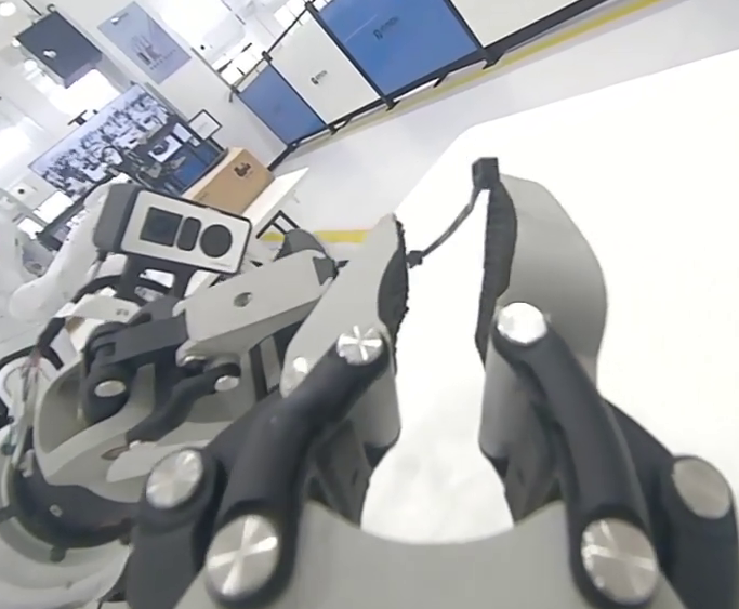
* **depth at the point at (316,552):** 6.9 cm.
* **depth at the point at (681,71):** 39.4 cm.
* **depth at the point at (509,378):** 8.5 cm.
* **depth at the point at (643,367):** 26.2 cm.
